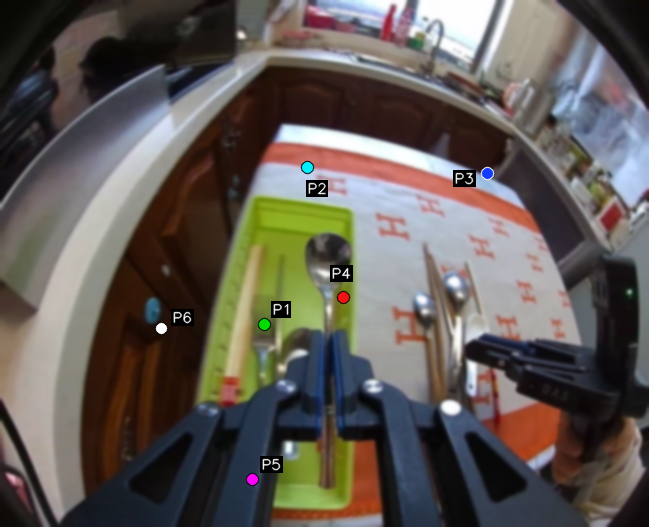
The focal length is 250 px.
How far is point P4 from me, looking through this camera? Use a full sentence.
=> The depth of point P4 is 0.25m.
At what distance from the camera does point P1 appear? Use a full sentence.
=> Looking through the camera, point P1 is about 0.24m away.
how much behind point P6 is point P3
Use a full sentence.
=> The range offset of point P3 beyond point P6 is 0.66m.
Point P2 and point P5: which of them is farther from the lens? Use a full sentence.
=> Of point P2 and point P5, the one with the larger depth is point P2.
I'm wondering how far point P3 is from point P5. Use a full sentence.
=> Point P5 and point P3 are 1.37m apart.
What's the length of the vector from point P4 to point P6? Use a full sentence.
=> The 3D distance between point P4 and point P6 comes to 0.28m.
